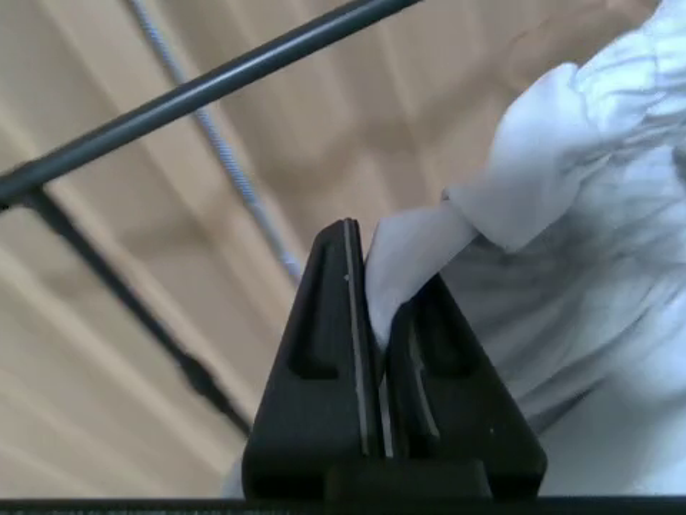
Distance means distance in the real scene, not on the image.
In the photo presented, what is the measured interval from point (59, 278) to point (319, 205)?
43.1 centimetres

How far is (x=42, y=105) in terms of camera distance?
54.3 centimetres

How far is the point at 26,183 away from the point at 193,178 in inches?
9.44

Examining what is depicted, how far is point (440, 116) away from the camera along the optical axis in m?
0.607

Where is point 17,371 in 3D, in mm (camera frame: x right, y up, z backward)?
(-607, -212, -844)

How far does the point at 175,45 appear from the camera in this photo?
0.514 meters

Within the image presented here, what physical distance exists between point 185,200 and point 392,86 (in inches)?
12.67

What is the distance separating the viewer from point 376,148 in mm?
636

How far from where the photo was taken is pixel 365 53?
1.759 feet

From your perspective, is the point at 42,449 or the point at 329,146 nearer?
the point at 329,146

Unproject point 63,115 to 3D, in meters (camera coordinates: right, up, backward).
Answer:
(-0.342, 0.174, -0.556)

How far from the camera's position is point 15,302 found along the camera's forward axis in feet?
2.425

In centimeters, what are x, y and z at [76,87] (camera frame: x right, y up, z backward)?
(-31.5, 20.0, -53.7)

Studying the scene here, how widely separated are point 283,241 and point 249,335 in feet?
0.757

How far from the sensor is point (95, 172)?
2.014 ft

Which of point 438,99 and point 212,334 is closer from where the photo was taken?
point 438,99

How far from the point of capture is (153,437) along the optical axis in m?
1.038

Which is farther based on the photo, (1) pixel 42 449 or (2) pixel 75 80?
(1) pixel 42 449

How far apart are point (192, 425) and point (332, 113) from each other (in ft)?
2.566

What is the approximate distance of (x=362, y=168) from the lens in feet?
2.153

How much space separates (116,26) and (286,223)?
327 mm
